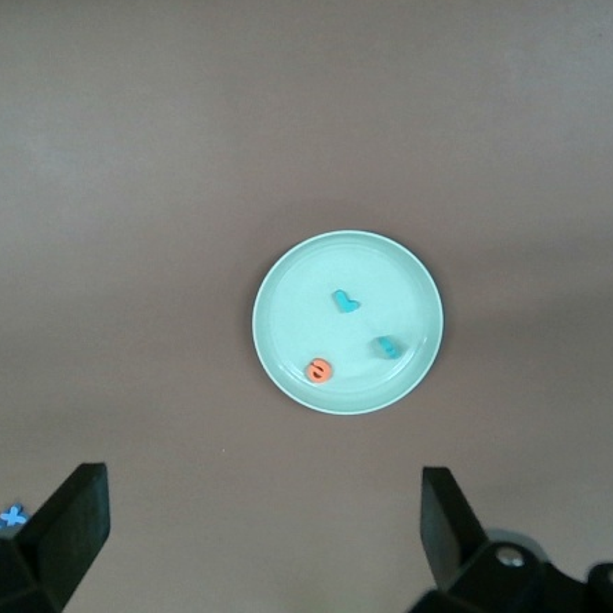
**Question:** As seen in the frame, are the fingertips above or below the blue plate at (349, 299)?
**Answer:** The fingertips appear below the blue plate at (349, 299) in the frame.

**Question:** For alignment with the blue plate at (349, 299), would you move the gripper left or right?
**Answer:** I'd say right.

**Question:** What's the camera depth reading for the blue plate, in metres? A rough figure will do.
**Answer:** I'd estimate 0.57 metres.

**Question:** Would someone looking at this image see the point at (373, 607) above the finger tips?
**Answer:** No.

